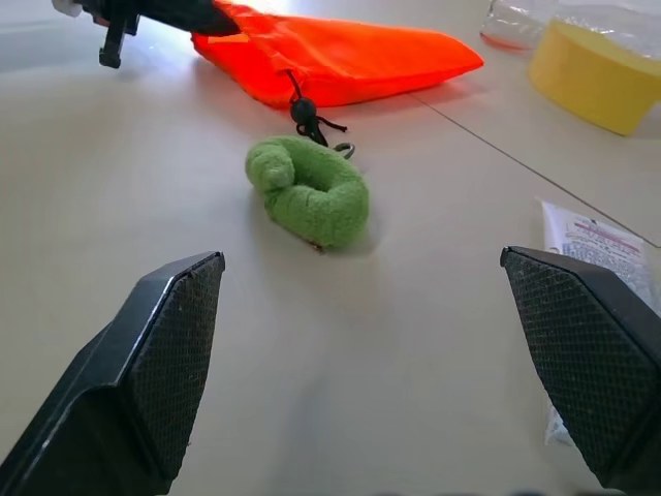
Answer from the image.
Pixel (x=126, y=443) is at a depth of 60mm.
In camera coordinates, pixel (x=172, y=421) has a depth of 69mm.
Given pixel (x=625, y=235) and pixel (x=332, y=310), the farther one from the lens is pixel (x=625, y=235).
